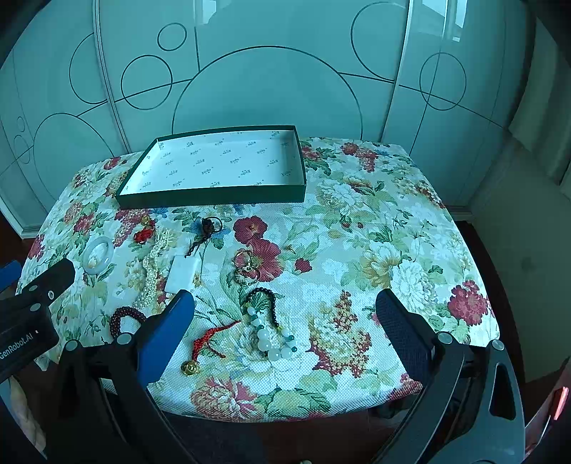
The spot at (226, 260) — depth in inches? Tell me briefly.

Estimated at 10.7 in.

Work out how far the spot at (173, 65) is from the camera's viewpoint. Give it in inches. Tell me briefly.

Approximately 13.4 in.

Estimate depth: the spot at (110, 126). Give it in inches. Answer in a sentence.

It's 16.3 in away.

